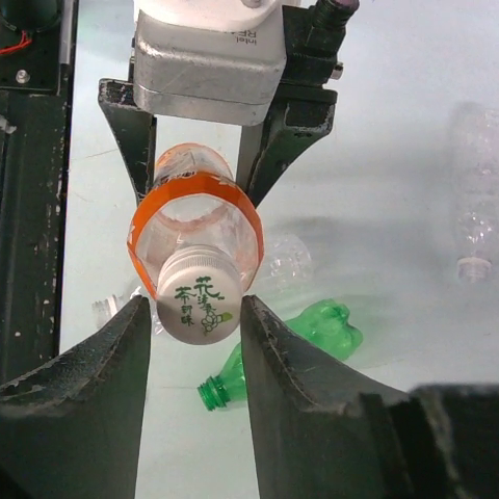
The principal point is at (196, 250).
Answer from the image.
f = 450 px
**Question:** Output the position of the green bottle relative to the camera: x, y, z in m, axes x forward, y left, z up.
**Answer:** (0.414, -0.114, -0.069)

